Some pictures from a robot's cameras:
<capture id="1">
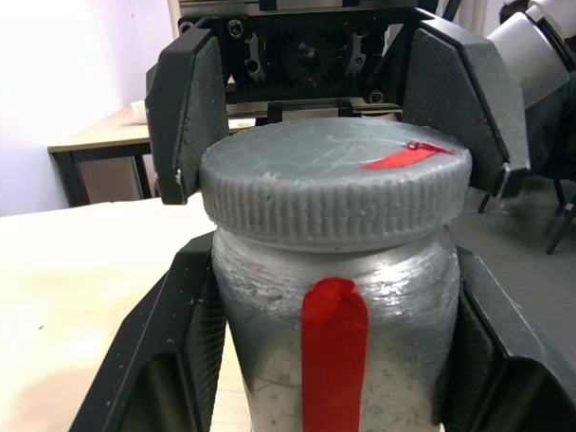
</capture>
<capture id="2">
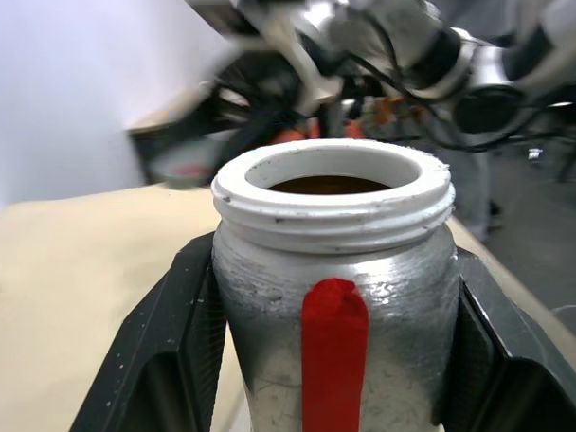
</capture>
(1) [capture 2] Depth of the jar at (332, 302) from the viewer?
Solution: It's roughly 5.7 centimeters from the lens.
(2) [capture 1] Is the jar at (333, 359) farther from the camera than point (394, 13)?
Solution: nope
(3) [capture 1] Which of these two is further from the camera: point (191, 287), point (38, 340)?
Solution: Looks like point (38, 340).
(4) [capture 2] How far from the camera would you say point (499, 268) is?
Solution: Point (499, 268) sits about 39.3 centimeters away.
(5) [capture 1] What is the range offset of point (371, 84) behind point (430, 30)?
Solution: Estimated 4.2 centimeters.
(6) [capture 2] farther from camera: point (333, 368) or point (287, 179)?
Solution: Point (287, 179), I'd say.
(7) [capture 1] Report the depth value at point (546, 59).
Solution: Roughly 24.5 centimeters.
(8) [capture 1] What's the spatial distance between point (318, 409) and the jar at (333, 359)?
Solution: Estimated: 1.2 centimeters.
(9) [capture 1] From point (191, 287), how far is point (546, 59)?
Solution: Around 28.2 centimeters.
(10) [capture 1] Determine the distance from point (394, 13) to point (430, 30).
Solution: That's roughly 3.0 centimeters.
